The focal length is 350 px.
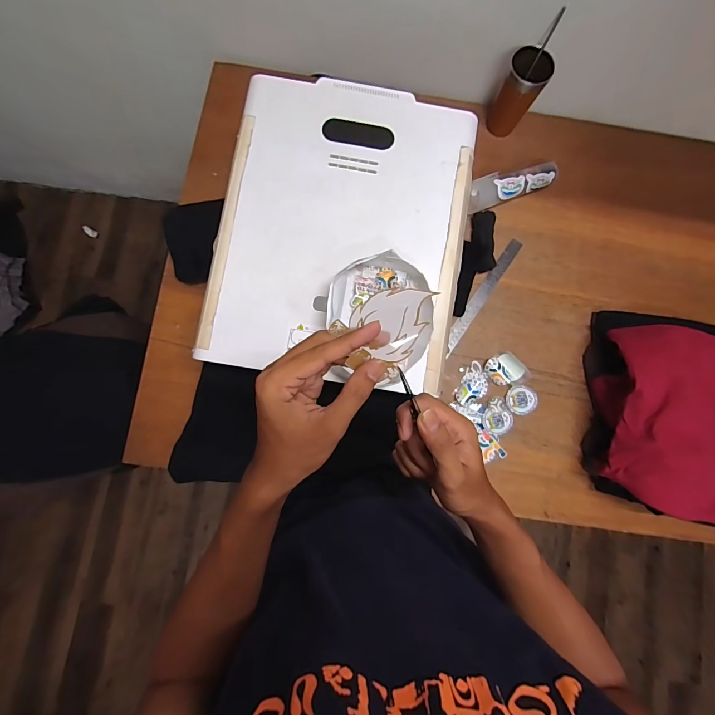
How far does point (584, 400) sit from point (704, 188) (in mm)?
566

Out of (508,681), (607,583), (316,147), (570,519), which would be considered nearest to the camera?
(508,681)

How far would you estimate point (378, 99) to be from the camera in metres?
0.618

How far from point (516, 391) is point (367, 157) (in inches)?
20.95

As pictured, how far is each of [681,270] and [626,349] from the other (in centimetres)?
29.7

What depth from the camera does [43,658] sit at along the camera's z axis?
134.0 centimetres

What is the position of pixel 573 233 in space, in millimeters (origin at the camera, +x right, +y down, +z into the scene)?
(474, -272, 779)

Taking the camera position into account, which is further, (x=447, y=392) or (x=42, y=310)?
(x=42, y=310)

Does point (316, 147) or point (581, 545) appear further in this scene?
point (581, 545)

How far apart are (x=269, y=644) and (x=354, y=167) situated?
0.640m

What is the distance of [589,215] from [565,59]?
1.432 feet

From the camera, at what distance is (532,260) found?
781mm

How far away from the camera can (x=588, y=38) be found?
0.833 meters

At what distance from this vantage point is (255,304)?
573 millimetres

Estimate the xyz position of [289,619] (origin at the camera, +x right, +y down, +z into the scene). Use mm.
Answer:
(-57, 222, 300)

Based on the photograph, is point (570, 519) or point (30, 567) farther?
point (30, 567)

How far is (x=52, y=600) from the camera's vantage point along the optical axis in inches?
53.80

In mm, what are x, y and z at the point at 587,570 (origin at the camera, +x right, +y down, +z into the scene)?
(957, 885, 1473)

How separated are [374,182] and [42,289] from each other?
1661mm

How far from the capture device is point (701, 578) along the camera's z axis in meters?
1.472

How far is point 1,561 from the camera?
1.293 meters

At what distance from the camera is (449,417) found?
314 millimetres

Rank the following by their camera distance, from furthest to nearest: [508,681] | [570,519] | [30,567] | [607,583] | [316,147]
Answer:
[607,583] > [30,567] > [570,519] > [316,147] > [508,681]
